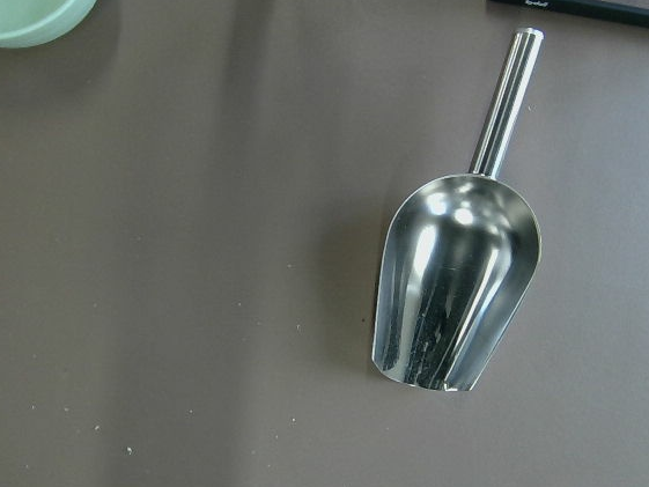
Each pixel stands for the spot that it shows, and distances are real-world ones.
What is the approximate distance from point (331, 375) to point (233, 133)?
0.596ft

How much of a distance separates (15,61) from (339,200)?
246mm

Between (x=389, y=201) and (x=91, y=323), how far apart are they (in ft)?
0.73

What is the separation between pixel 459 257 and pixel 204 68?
0.718ft

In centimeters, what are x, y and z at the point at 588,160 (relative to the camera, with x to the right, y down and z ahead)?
(18.7, -5.9, 37.9)

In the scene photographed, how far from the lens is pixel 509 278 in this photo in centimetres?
34.1

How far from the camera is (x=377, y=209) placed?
1.229ft

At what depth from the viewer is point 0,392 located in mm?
363

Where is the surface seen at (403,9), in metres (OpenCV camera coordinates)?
(0.056, -0.166, 0.382)

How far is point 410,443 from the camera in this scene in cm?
36.8

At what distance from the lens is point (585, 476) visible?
1.209 ft

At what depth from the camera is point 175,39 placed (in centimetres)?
37.7

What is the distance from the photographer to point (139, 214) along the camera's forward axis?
1.218ft

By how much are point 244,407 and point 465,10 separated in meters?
0.32

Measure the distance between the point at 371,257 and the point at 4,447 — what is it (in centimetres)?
28.3

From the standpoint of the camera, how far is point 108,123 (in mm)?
374

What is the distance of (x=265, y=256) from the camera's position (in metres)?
0.37

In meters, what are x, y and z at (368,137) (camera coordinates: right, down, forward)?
(0.031, -0.075, 0.377)
